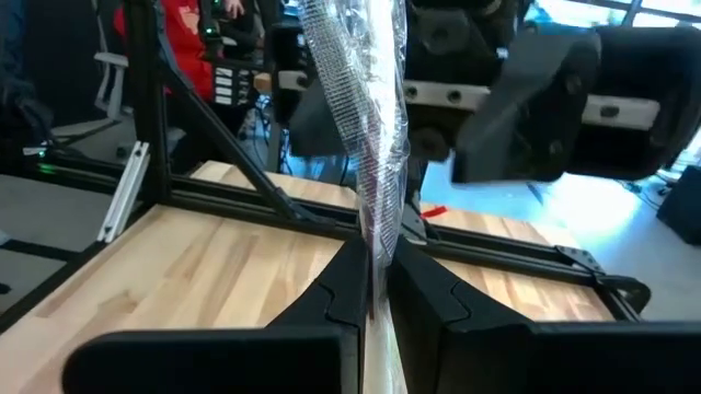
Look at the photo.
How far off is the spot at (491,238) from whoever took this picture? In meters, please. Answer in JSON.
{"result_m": 0.610}
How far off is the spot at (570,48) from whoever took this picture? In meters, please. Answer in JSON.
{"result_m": 0.126}
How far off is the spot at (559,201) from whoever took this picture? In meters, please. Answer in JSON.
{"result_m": 2.685}
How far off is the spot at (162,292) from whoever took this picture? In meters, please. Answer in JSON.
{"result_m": 0.422}
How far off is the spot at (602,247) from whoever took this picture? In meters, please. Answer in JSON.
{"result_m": 2.209}
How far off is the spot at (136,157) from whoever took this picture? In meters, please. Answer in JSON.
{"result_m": 0.523}
